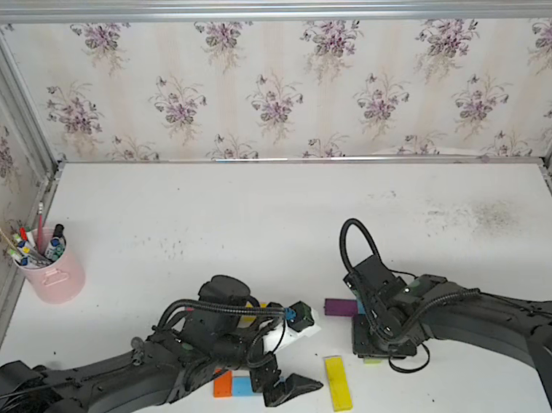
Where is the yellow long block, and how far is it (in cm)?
(341, 393), 88.4 cm
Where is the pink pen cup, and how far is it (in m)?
(60, 281), 0.948 m
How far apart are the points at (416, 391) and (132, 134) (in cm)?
81.8
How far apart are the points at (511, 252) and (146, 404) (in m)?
0.809
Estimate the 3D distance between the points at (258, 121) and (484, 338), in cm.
76.5
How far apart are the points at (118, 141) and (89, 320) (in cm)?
44.3
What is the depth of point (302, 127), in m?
1.214
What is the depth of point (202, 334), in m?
0.695
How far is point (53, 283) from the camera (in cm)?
94.5
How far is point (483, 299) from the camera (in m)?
0.611
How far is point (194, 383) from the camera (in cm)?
65.7
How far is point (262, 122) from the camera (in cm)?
121.0
